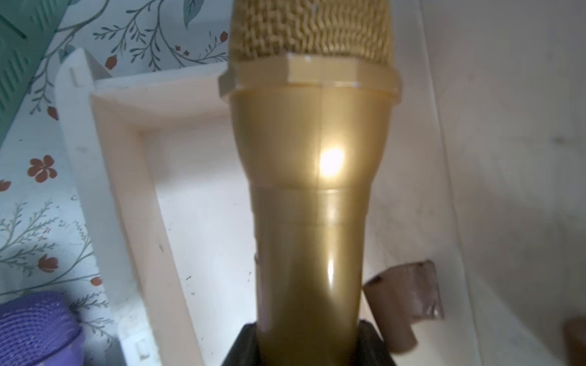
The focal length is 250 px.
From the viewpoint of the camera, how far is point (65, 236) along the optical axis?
0.180 metres

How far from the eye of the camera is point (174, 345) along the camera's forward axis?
14.5cm

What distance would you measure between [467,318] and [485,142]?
0.053m

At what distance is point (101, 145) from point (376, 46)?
0.126 meters

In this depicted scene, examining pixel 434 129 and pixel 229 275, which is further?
pixel 229 275

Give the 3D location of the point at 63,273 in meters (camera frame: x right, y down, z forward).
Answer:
(-0.158, 0.059, 0.179)

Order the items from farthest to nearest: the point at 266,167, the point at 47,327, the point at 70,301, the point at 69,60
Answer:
the point at 70,301
the point at 47,327
the point at 69,60
the point at 266,167

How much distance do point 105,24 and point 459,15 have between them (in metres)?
0.231

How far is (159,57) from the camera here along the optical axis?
7.93 inches

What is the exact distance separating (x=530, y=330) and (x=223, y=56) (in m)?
0.233

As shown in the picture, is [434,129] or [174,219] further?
[174,219]

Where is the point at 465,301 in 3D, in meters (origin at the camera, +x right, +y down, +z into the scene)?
(0.055, 0.036, 0.077)

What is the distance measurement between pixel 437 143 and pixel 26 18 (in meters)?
0.238

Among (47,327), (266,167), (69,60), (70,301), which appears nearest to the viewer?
(266,167)

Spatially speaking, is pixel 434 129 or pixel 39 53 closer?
pixel 434 129

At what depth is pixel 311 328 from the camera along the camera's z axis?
63 millimetres

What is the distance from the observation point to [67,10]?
18.9 centimetres

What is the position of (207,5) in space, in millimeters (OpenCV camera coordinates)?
(-69, -134, 212)

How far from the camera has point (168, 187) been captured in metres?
0.197

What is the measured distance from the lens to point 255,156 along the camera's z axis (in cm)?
6.3

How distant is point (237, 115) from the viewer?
0.209ft

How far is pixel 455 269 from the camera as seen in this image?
0.078m

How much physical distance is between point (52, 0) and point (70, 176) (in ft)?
0.355
